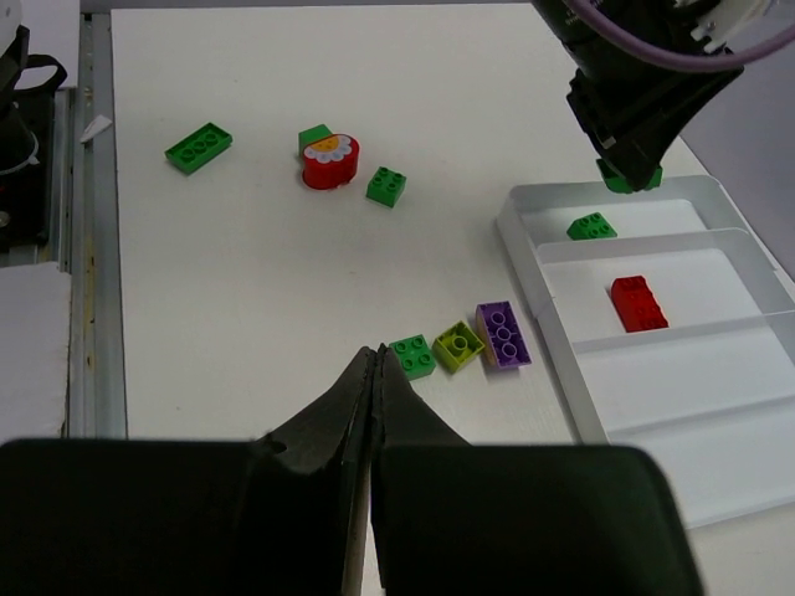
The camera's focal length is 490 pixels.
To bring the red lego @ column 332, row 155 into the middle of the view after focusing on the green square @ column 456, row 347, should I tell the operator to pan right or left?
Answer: left
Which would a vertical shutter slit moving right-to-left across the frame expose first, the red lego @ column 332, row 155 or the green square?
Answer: the green square
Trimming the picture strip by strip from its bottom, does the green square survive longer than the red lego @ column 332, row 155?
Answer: no
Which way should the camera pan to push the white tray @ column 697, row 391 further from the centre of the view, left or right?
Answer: left
